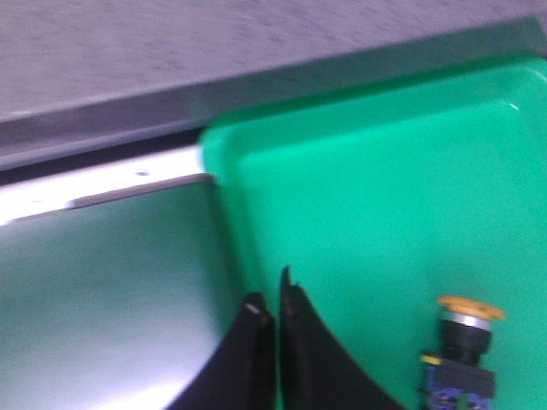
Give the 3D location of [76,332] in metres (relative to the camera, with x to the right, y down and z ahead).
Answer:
(-0.100, 0.064, 0.239)

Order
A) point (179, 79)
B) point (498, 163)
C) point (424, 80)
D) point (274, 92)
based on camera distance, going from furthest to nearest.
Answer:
point (498, 163), point (424, 80), point (274, 92), point (179, 79)

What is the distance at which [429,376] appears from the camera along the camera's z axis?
277mm

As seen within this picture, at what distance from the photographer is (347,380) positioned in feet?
0.24

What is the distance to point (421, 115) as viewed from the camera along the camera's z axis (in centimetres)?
35.1

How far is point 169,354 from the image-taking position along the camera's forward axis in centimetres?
23.9

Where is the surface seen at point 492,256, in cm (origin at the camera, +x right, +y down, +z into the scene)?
(15.0, 3.5, 32.8)

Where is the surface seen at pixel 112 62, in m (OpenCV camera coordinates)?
(-0.089, -0.078, 0.258)

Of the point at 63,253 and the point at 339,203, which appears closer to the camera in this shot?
the point at 63,253

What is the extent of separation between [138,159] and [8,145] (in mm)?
78

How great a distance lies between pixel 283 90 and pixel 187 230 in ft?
0.34

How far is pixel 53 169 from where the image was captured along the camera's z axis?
312 mm

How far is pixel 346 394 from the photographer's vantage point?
0.07m

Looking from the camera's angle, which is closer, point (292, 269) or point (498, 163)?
point (292, 269)

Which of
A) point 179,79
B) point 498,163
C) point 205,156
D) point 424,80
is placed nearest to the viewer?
point 179,79

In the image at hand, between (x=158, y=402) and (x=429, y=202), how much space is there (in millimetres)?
221

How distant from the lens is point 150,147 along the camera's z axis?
0.32 meters

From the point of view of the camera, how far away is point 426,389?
0.28m

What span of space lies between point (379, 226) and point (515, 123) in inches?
5.28

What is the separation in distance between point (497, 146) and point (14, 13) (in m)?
0.33

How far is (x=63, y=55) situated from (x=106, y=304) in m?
0.14

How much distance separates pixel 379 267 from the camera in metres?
0.32
